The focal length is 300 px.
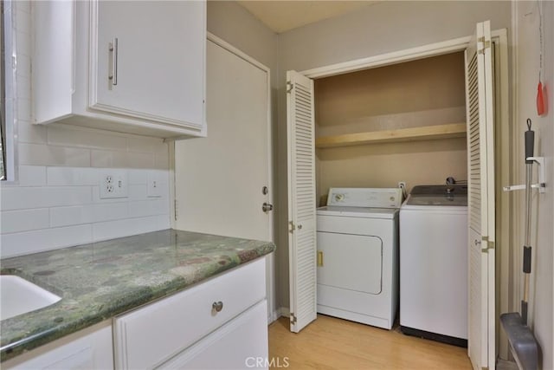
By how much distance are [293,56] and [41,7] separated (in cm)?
182

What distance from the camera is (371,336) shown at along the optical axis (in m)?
2.23

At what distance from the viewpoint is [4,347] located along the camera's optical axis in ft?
1.65

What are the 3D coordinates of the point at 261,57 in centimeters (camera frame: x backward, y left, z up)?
(-241, 12, 102)

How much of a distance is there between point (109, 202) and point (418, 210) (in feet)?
6.41

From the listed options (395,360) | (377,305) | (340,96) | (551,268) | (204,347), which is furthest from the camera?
(340,96)

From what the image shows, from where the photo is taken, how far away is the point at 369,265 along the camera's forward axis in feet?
7.73

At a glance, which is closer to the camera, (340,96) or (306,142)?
(306,142)

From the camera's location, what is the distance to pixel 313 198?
8.07ft

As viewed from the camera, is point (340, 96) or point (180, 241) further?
point (340, 96)

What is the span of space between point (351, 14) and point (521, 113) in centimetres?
136

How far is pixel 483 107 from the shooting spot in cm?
157

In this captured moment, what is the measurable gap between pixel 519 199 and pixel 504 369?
101 cm

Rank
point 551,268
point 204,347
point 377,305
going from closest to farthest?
point 204,347, point 551,268, point 377,305

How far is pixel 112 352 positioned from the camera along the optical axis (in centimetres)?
69

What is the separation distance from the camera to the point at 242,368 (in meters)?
1.08

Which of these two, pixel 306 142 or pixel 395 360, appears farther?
pixel 306 142

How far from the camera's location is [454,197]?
91.6 inches

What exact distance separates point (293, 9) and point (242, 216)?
1574 millimetres

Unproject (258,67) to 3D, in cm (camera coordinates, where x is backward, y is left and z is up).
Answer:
(-233, 14, 91)

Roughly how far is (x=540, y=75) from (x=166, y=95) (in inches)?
64.3

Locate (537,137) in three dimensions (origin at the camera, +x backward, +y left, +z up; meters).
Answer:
(-1.38, -1.19, 0.22)

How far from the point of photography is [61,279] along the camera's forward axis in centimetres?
81
